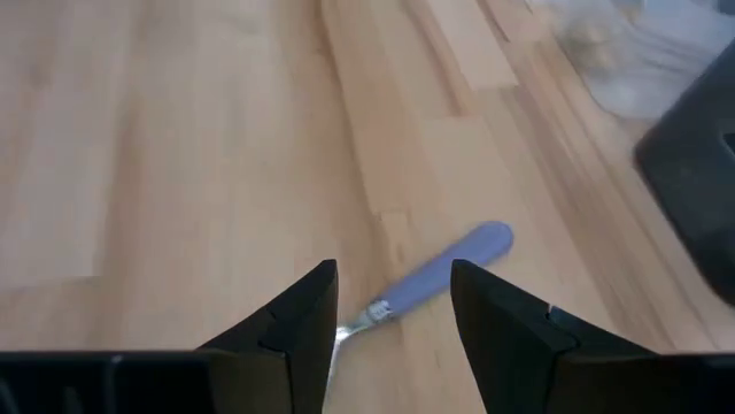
In the gripper's forward direction, the gap from the tips to the lilac handle at (486, 243) measures 3.5 inches.
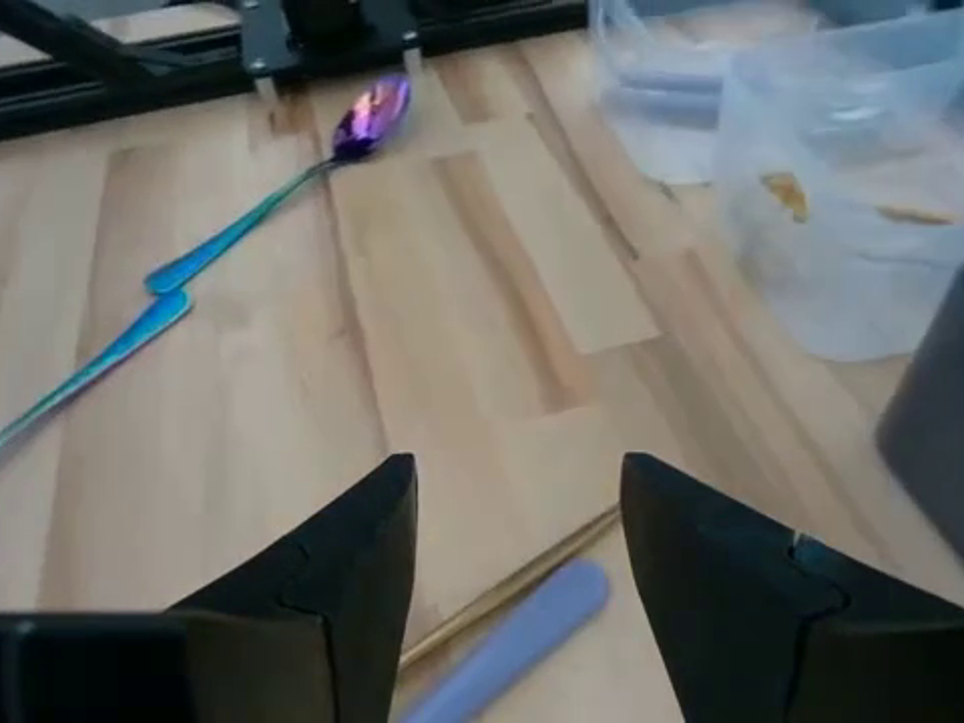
In the gripper's forward direction, the gap from the tips to the teal-handled spoon at (372, 121) measures 12.8 inches.
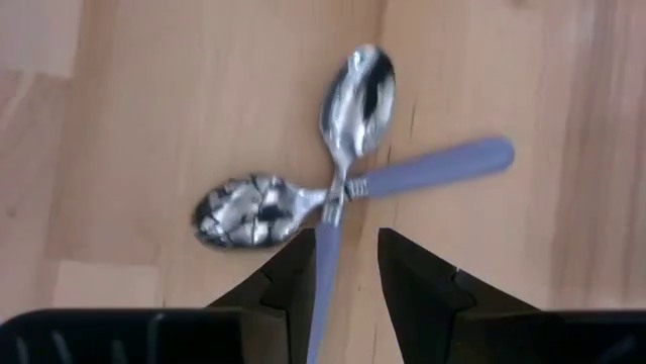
In the gripper's forward direction, the gap from the tips to the lilac handle at (478, 158) measures 2.7 inches.
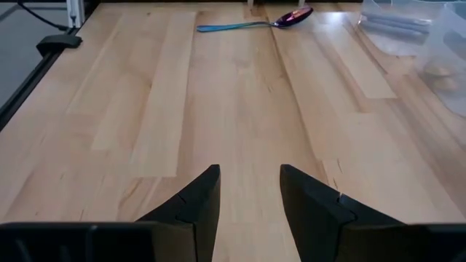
In the gripper's forward direction, the gap from the tips to the iridescent spoon at (293, 17) measures 14.2 inches.
